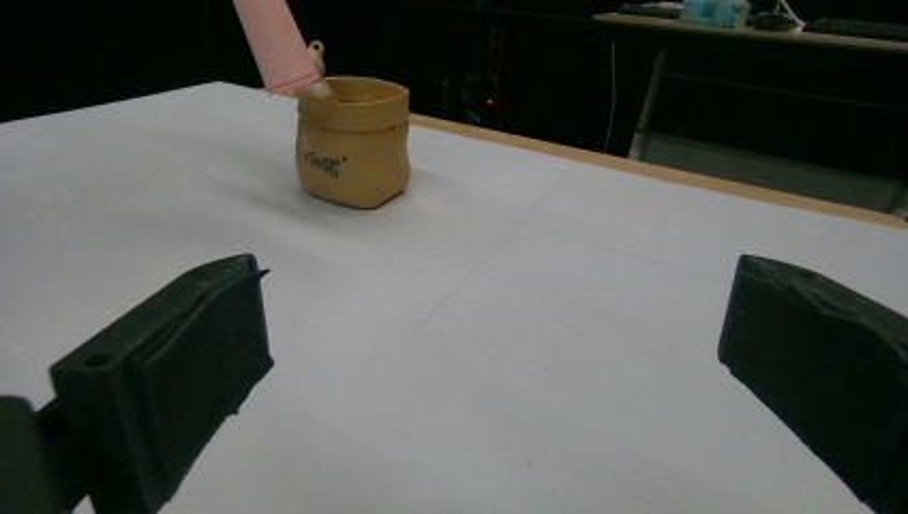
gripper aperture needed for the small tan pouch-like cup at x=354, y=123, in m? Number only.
0.077
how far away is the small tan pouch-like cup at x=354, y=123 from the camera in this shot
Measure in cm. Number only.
30.0
